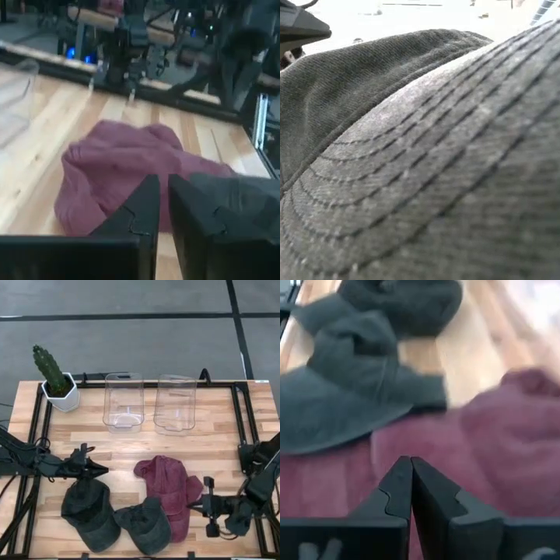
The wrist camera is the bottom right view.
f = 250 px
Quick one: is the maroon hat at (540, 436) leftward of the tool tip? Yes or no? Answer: no
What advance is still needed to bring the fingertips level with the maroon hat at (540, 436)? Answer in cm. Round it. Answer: 8 centimeters
